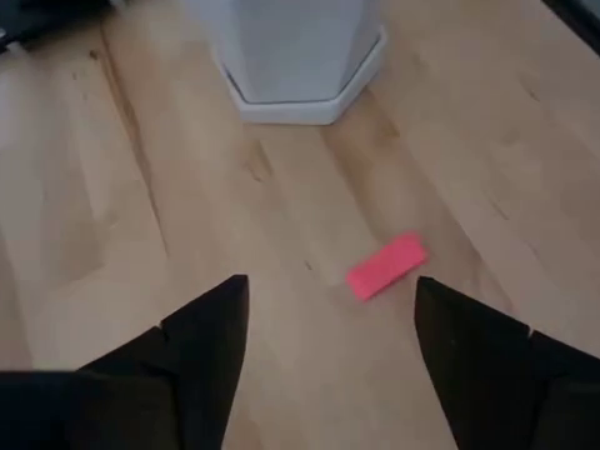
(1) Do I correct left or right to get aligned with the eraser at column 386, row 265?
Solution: Right.
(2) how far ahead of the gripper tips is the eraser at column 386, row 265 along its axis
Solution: About 135 mm.
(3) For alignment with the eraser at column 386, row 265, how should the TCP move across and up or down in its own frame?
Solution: Right 42 mm; down 54 mm.
